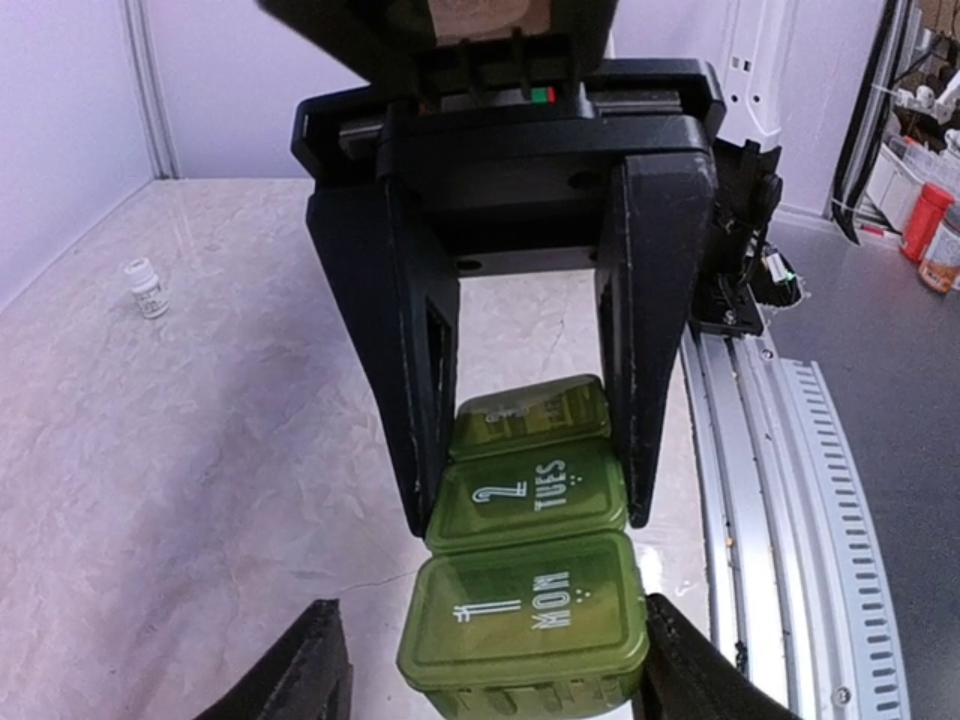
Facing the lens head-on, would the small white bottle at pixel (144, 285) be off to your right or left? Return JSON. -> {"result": "right"}
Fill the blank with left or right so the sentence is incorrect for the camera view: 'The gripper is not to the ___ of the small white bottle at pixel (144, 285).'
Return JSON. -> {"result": "right"}
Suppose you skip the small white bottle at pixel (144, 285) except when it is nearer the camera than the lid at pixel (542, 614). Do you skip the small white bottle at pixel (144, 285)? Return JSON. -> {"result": "yes"}
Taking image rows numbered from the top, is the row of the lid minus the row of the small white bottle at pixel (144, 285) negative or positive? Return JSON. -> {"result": "positive"}
